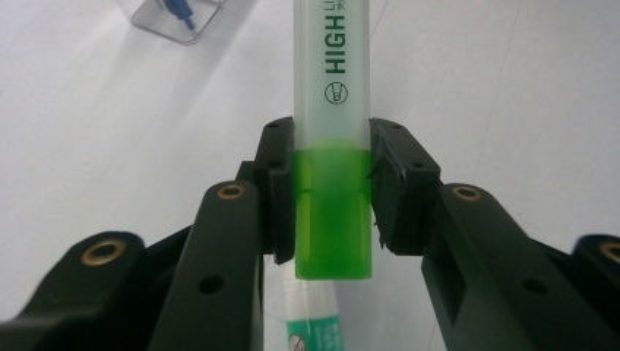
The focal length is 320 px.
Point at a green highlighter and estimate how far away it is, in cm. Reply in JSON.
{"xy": [332, 79], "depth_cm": 8.8}
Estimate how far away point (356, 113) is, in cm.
9.0
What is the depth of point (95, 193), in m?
0.19
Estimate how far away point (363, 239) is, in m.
0.09
